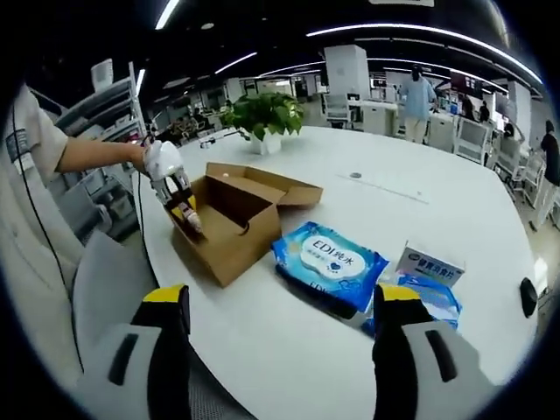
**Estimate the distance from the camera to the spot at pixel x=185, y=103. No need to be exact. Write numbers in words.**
four hundred eighty-five centimetres

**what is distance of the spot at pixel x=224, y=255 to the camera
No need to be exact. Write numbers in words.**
twenty-seven centimetres

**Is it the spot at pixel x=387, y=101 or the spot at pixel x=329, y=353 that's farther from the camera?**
the spot at pixel x=387, y=101

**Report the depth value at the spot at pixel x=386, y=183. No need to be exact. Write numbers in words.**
forty-nine centimetres

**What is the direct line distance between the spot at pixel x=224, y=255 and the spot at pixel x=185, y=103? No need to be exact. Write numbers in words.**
six hundred fifty-two centimetres

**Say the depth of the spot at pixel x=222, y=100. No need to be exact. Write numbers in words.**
five hundred thirty-six centimetres

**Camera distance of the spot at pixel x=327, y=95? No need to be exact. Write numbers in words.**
two hundred eighty-seven centimetres

